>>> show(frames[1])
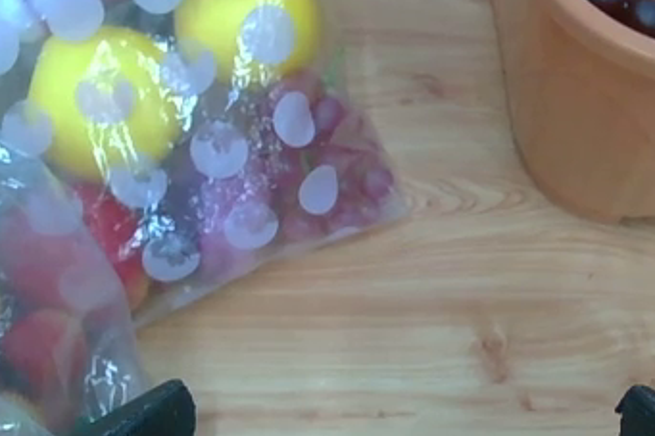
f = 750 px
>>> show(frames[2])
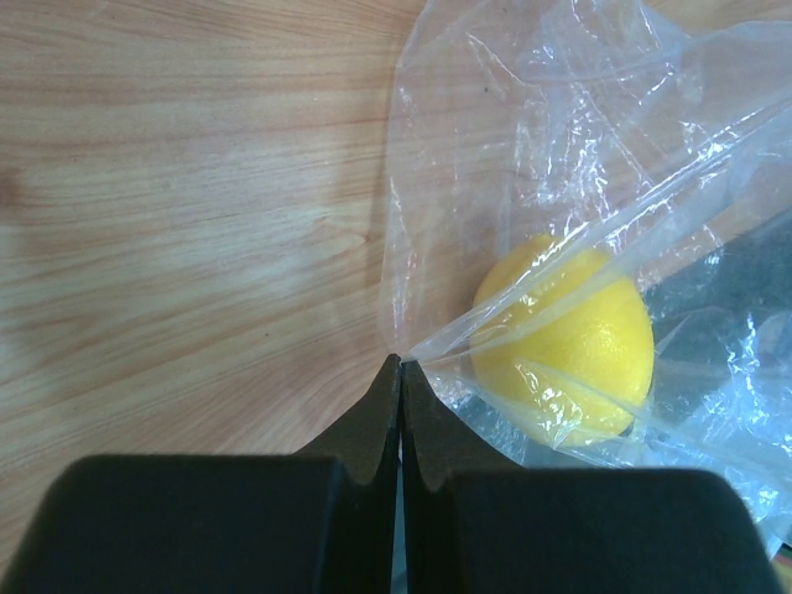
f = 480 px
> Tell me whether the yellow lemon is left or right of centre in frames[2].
right
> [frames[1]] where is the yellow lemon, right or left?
left
